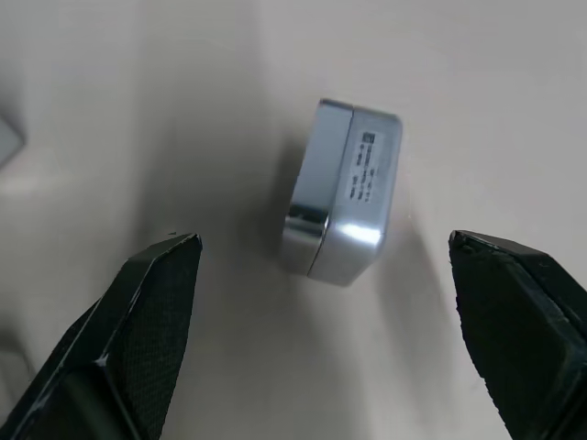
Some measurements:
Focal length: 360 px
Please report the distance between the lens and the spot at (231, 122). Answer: 13.7 centimetres
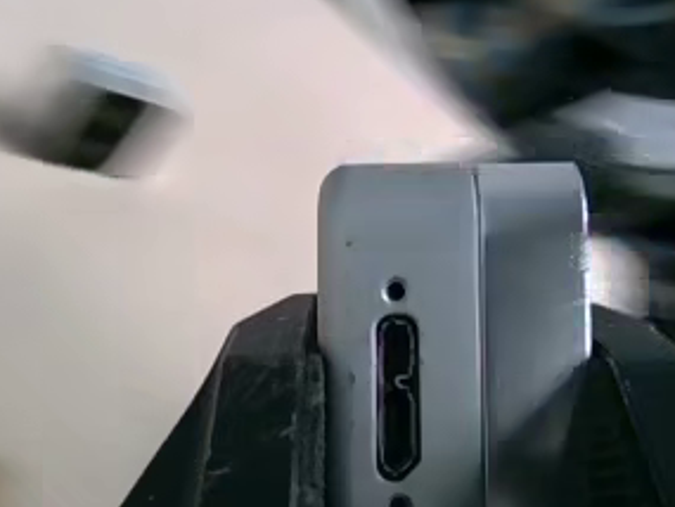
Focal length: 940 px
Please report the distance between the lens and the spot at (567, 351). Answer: 8.2 centimetres
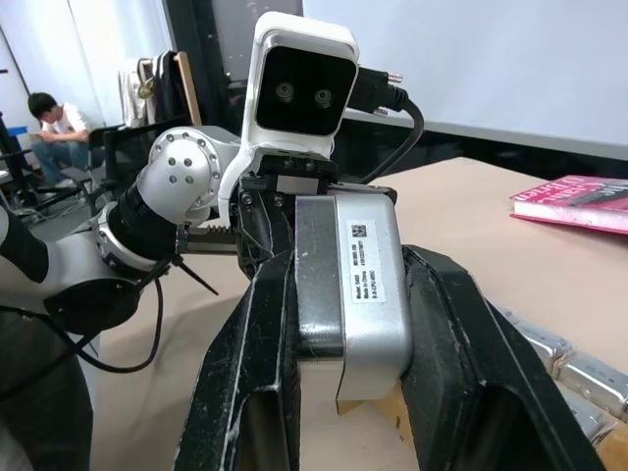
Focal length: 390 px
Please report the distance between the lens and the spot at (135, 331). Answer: 41.7 centimetres
